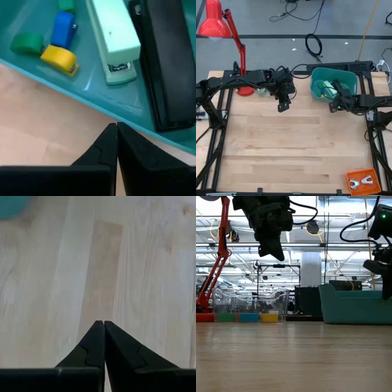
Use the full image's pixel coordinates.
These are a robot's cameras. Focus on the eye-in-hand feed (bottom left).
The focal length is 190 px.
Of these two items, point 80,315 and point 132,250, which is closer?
point 80,315

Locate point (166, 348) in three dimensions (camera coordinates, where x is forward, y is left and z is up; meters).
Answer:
(0.305, -0.107, -0.085)

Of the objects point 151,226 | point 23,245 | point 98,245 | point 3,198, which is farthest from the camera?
point 151,226

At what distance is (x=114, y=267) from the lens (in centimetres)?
30.1

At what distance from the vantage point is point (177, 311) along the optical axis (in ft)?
1.053

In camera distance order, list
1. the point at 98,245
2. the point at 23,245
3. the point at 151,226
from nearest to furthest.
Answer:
the point at 23,245 → the point at 98,245 → the point at 151,226

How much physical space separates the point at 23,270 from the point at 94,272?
4.08 inches

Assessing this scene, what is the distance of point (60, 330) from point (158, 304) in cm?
16.1

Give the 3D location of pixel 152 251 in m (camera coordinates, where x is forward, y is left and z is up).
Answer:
(0.324, -0.090, 0.071)

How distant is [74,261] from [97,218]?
0.084 m

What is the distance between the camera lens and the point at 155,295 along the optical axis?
0.314 meters

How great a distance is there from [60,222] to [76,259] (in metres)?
0.062

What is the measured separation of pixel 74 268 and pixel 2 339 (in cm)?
13.9

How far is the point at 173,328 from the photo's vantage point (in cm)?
31.4

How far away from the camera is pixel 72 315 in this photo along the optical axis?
10.71 inches

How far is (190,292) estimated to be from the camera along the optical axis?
0.333 meters

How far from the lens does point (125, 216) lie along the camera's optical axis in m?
0.321

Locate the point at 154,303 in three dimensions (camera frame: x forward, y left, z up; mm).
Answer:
(311, -89, -16)

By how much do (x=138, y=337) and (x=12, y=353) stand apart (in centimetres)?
18.2

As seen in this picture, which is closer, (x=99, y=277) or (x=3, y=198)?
(x=3, y=198)

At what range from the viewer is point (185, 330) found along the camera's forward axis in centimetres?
31.9

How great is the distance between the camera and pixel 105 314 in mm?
286

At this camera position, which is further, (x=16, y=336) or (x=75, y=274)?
(x=75, y=274)
